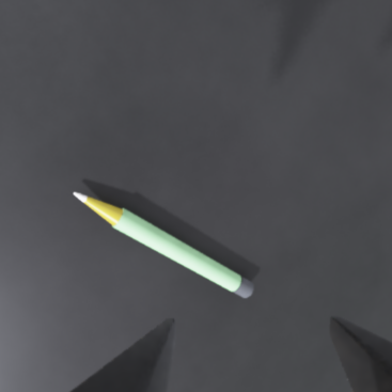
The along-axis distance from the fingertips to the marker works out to 3.2 inches.
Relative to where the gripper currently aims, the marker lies 1.5 inches to the left and 0.1 inches up.
